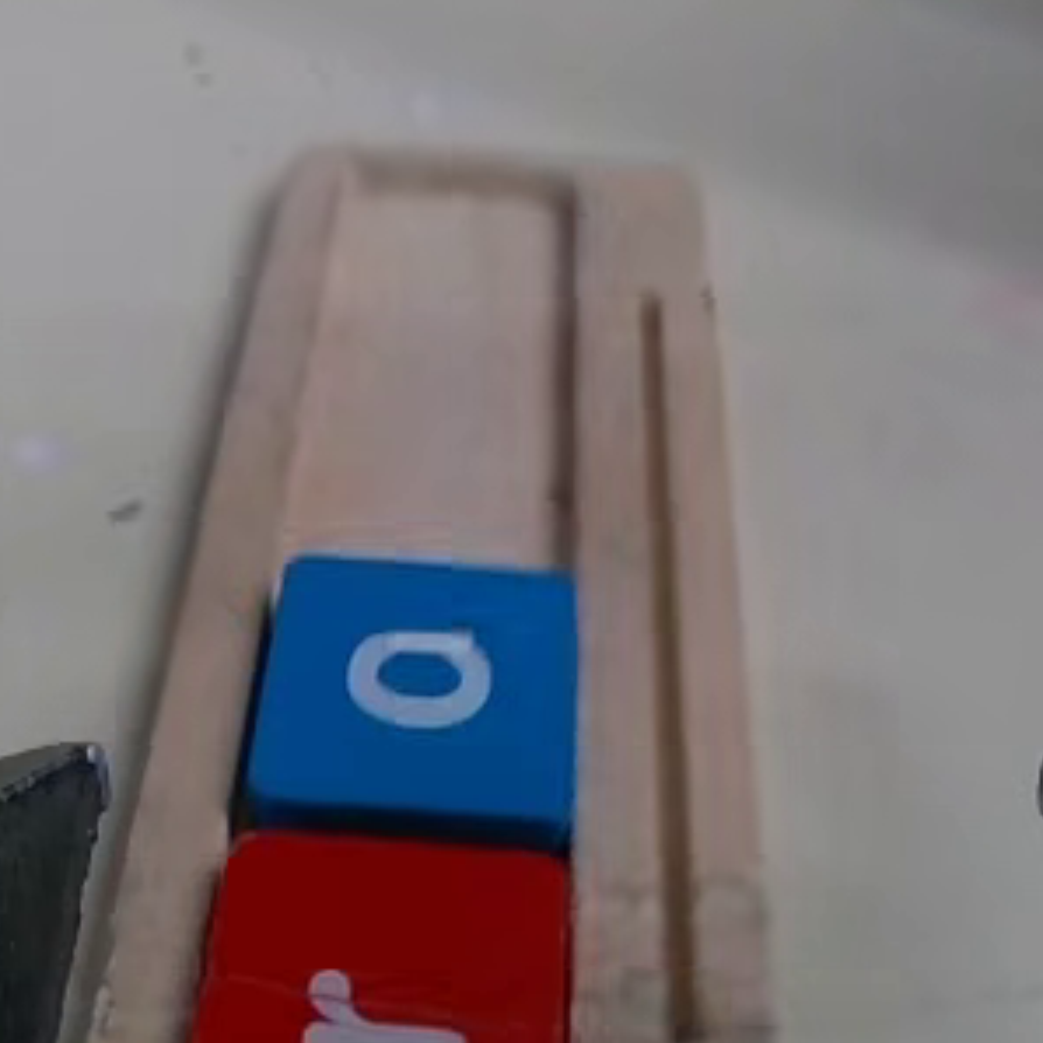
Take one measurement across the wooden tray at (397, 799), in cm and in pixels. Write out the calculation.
True size ~ 6.0 cm
Edges: (140, 783), (755, 822)
Size in the image = sqrt((755 - 140)**2 + (822 - 783)**2) = 616 px
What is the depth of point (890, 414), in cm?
18.4
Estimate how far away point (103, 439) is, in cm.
17.3
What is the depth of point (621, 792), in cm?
13.9
